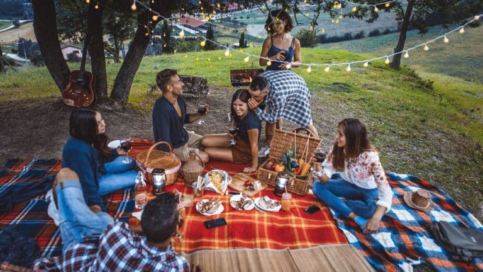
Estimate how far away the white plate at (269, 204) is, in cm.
338.7
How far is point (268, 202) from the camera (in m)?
3.45
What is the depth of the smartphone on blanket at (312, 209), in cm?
346.3
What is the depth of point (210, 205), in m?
3.30
